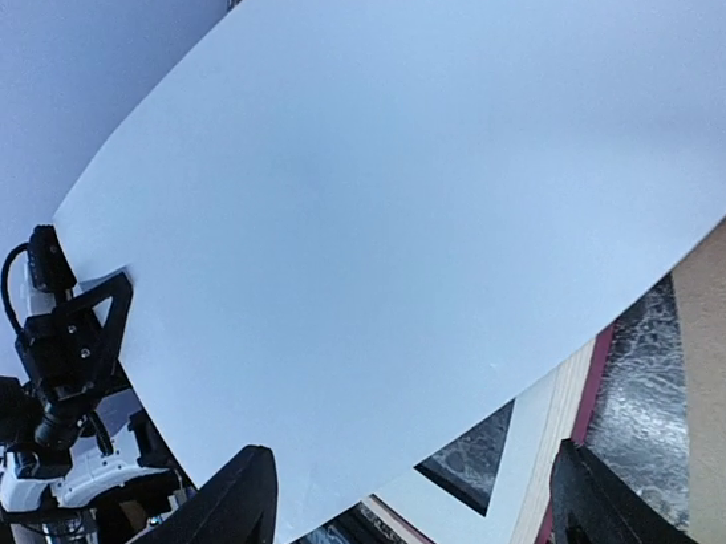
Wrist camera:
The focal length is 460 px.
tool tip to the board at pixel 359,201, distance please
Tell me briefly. The gap is 0.153 m.
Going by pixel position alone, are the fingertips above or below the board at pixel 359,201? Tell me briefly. In the photo, the fingertips are below the board at pixel 359,201.
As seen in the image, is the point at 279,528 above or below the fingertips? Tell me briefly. The point at 279,528 appears below the fingertips in the image.
